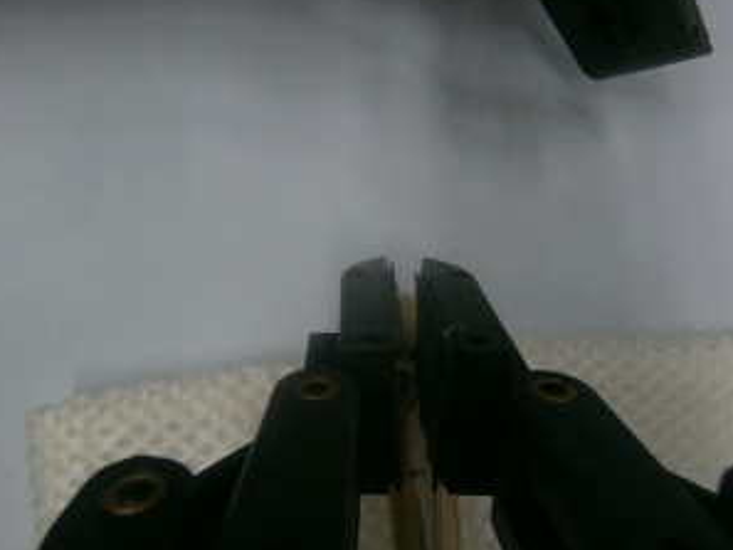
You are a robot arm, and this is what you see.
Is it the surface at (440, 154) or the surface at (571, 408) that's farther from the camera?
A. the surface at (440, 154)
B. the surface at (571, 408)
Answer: A
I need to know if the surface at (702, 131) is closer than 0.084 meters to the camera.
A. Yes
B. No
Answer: B
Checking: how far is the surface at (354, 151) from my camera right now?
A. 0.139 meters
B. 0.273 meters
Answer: A
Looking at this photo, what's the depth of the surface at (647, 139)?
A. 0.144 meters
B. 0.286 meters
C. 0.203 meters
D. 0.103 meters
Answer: A
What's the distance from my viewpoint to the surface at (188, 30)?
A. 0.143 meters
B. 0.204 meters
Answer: A
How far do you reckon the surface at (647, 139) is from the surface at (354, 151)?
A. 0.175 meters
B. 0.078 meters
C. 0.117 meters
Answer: B
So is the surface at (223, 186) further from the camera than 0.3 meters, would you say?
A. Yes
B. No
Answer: B
